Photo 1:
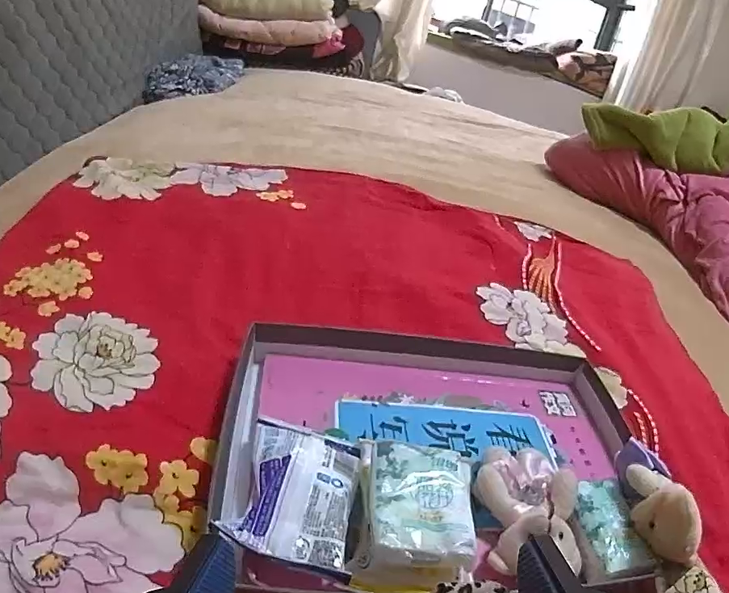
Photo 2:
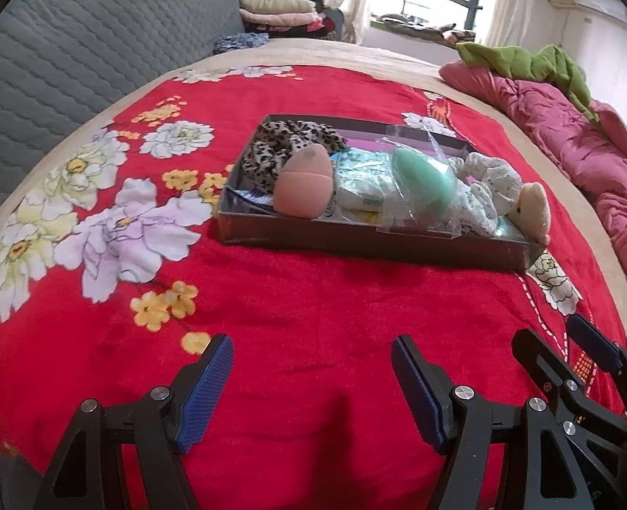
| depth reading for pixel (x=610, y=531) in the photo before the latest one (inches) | 10.1 |
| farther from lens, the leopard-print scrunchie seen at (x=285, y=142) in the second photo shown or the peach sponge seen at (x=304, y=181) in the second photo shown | leopard-print scrunchie |
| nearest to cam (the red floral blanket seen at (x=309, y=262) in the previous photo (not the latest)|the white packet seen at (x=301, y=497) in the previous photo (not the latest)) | white packet |
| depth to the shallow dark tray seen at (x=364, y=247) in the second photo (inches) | 7.7 |
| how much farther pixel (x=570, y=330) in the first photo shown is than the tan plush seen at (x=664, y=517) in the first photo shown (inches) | 10.9 |
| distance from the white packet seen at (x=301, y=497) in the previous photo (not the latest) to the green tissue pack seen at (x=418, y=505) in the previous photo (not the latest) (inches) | 2.5 |
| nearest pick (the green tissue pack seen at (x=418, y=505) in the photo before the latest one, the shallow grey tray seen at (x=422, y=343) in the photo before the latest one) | green tissue pack |
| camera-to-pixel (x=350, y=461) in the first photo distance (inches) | 11.7 |
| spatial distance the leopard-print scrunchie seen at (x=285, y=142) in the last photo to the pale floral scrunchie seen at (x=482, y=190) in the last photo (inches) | 6.8 |
